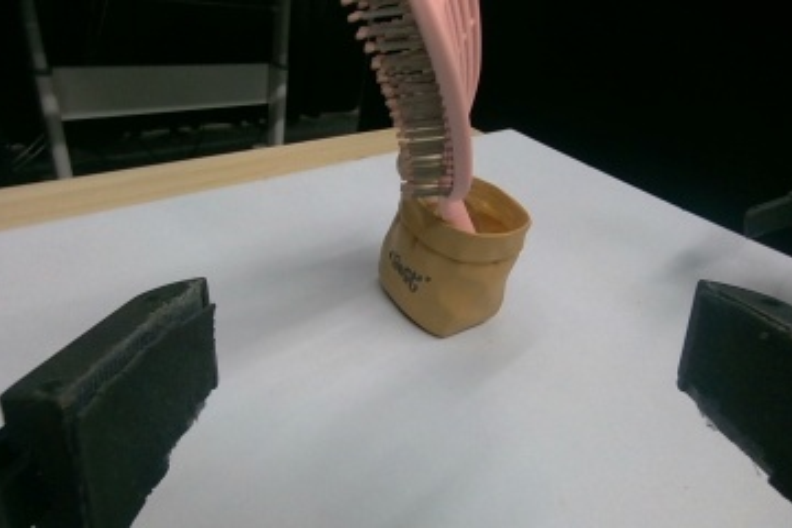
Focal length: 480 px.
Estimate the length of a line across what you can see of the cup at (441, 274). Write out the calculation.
Real size ~ 10.2 cm
Endpoints: (421, 328), (477, 180)
Size in the image = sqrt((477 - 421)**2 + (328 - 180)**2) = 158 px
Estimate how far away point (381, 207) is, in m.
0.413
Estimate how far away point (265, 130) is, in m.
2.114
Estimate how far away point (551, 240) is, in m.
0.429
